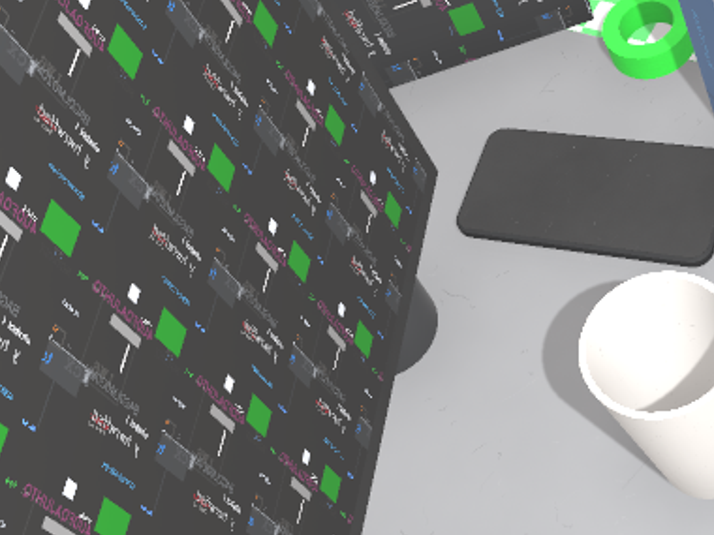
direct distance the phone at column 600, row 196–the spot at column 369, row 171 - 0.23 m
lens-to-phone at column 600, row 196 distance - 0.74 m
the cup at column 669, row 366 ↔ the spot at column 322, row 92 distance - 0.22 m
the spot at column 322, row 92 compared to the cup at column 669, row 366, nearer - The spot at column 322, row 92
distant one of the spot at column 59, row 496, the spot at column 681, row 308 - The spot at column 681, row 308
distance camera to the spot at column 628, row 141 - 0.75 m
the spot at column 615, row 243 depth estimate - 0.72 m
